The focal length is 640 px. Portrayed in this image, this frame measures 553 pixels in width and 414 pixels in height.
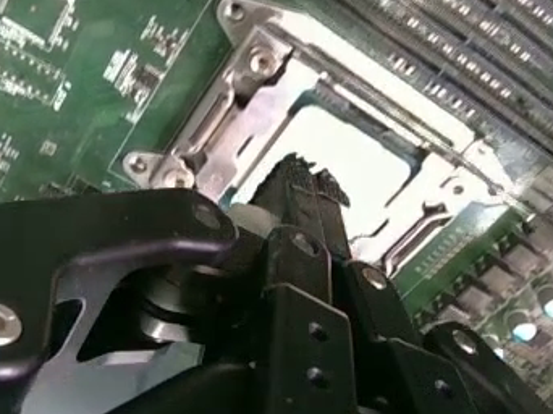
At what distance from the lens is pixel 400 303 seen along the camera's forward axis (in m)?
0.121

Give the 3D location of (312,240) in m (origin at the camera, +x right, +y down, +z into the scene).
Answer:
(0.007, 0.006, 0.125)

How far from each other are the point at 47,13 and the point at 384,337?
12.7 centimetres

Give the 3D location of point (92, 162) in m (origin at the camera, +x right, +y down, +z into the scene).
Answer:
(-0.057, -0.014, 0.197)

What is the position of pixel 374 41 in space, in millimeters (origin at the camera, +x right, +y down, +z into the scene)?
(26, -44, 172)

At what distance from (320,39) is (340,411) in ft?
0.387

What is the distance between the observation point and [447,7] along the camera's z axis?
16.7cm

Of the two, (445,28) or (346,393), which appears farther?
(445,28)

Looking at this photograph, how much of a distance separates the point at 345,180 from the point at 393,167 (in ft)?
0.047

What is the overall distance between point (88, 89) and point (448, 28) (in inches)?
3.95

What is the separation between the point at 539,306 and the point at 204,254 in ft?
0.512

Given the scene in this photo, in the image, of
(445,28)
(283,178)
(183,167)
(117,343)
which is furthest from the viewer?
(183,167)

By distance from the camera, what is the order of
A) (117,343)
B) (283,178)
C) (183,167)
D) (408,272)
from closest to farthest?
(117,343)
(283,178)
(183,167)
(408,272)

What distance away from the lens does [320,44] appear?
6.82 inches

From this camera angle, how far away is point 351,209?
19.4 centimetres

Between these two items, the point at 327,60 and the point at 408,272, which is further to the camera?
the point at 408,272

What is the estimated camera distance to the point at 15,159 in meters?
0.197

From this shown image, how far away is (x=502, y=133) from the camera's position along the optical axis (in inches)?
7.36

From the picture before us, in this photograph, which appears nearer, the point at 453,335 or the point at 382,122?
the point at 453,335

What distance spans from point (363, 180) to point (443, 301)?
2.32 inches

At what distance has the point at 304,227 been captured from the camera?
130 mm

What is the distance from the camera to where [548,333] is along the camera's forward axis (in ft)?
0.752

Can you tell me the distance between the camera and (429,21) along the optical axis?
169mm
